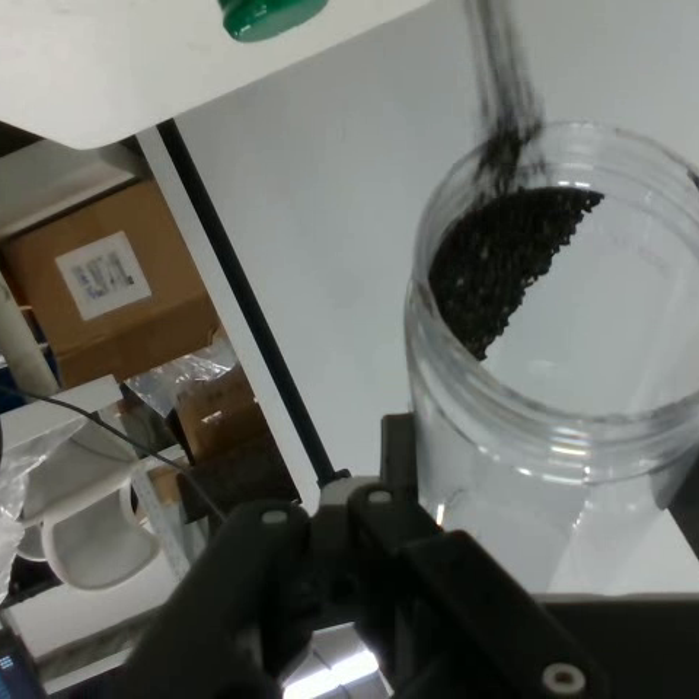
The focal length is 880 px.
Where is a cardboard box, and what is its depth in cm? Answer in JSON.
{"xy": [107, 275], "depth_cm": 122.3}
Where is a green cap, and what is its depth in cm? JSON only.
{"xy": [252, 28], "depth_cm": 27.9}
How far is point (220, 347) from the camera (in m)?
1.24
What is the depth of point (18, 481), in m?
1.69
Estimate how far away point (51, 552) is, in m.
2.19
